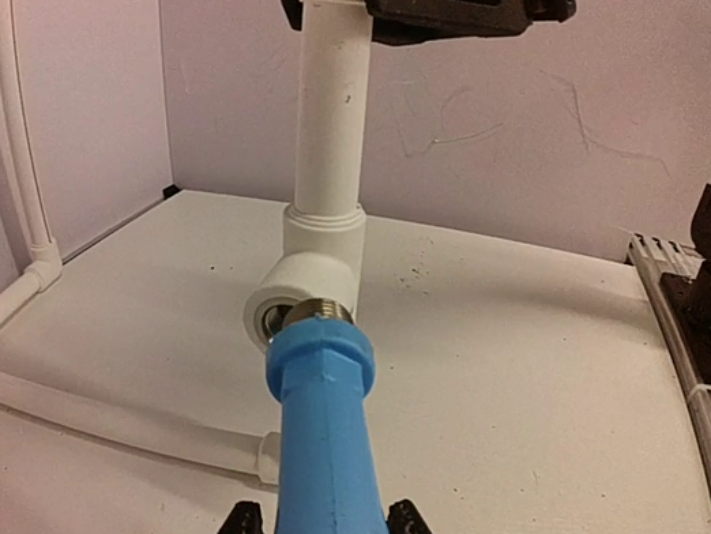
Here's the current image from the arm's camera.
Camera-to-pixel column 158, row 76 range, in metres? No need to be exact. Digits only.
0.66

Camera-to-pixel column 98, row 391 range, in metres? No need to be exact. Digits only.
0.33

Camera-to-pixel column 211, row 363 range, in metres? No need to be exact. Digits only.
0.37

Camera-to-pixel column 499, row 4 range, in metres? No need to be exact. Digits only.
0.16

